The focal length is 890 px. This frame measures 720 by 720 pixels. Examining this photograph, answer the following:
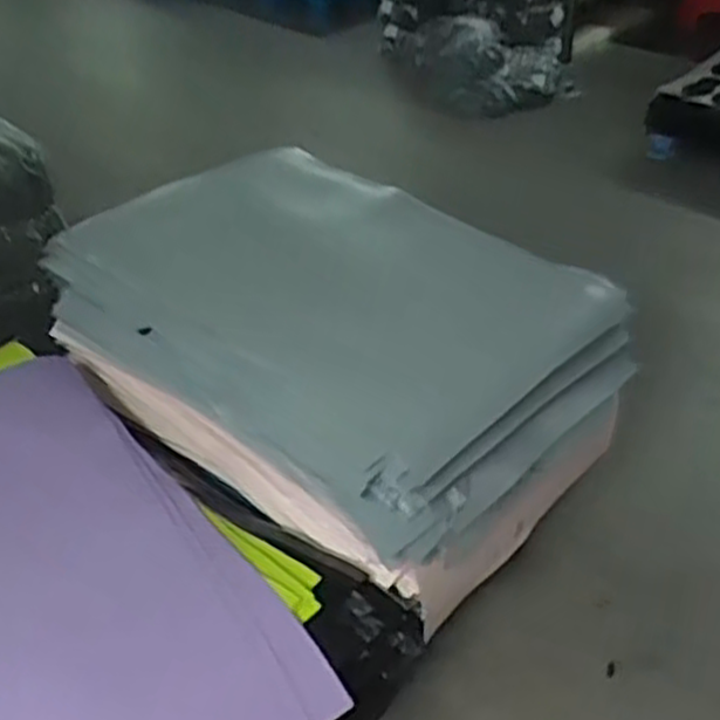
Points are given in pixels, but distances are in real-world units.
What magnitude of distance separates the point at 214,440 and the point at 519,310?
1.727 feet

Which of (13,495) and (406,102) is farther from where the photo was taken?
(406,102)

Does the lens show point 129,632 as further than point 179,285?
No

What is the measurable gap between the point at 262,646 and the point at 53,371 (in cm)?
61.2

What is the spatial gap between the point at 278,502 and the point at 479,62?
1.635 meters

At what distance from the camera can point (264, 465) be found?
134.3 cm

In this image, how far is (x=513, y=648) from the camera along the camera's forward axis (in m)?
1.457

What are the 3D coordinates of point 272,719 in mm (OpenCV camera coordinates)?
(-108, 441, 1091)

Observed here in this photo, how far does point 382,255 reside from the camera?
1.476m

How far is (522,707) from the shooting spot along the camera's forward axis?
1.381 metres

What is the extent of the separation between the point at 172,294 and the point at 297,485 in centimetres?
39.4

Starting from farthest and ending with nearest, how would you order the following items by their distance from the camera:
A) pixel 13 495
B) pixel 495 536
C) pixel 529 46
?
1. pixel 529 46
2. pixel 495 536
3. pixel 13 495

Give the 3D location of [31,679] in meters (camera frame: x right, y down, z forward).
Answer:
(-0.411, 0.399, 1.108)

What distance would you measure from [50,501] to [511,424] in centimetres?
67.2

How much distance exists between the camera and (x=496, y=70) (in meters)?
2.526

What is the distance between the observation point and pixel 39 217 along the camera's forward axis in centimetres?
165.0

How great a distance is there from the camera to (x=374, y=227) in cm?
149.6

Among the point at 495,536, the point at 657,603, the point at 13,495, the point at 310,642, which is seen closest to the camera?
the point at 310,642

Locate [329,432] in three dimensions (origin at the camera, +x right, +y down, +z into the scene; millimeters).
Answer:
(-45, 108, 1321)

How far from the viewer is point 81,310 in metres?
1.459

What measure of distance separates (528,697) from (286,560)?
47.0 centimetres

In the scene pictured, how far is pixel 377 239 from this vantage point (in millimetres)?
1489

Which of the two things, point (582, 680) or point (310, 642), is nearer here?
point (310, 642)
